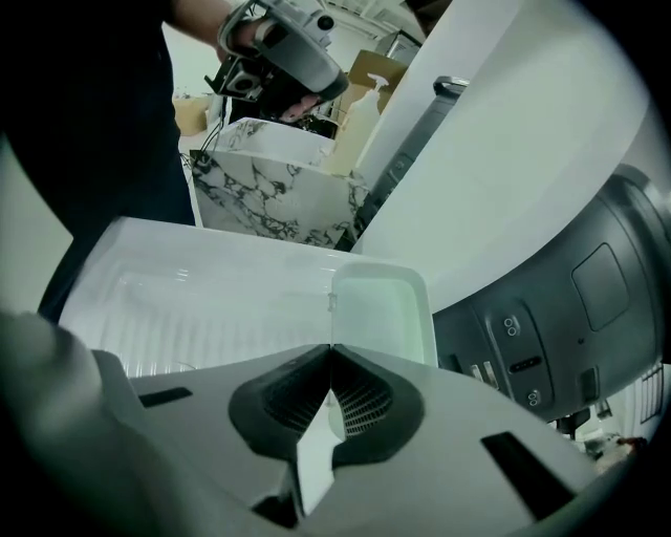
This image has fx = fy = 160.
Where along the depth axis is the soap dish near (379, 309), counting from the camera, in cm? 11.7cm
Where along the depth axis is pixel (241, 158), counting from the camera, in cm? 28.0cm
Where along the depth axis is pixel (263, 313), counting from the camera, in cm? 16.2cm
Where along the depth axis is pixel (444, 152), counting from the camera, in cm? 19.1cm
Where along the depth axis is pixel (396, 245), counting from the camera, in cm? 28.7cm
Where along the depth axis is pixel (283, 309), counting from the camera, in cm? 17.1cm
